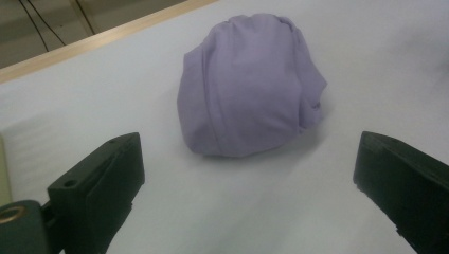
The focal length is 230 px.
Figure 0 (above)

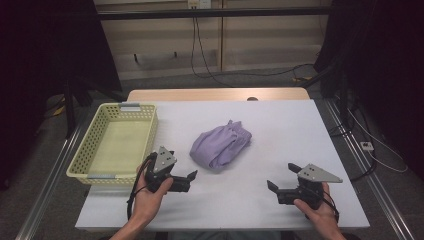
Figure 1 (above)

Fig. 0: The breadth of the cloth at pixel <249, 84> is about 131 mm.
